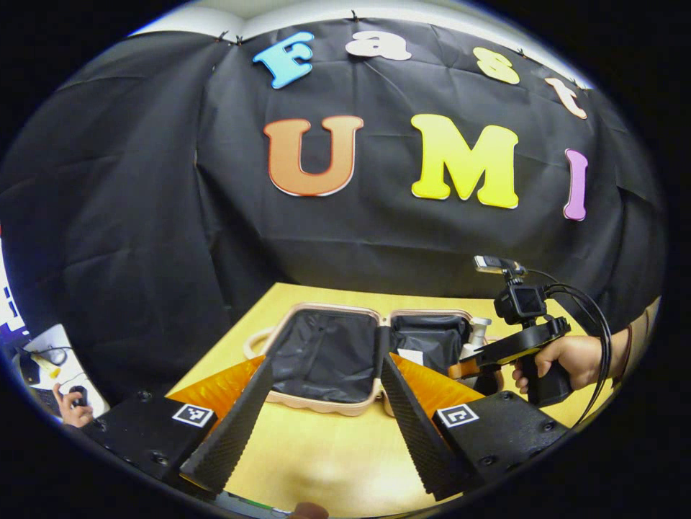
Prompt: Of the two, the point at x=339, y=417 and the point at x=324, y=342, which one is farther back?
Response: The point at x=324, y=342.

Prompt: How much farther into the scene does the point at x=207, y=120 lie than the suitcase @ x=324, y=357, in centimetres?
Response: 10.7 cm.

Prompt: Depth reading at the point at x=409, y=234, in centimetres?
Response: 59.7 cm.

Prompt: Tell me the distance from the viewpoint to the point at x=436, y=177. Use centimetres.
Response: 53.4 cm.

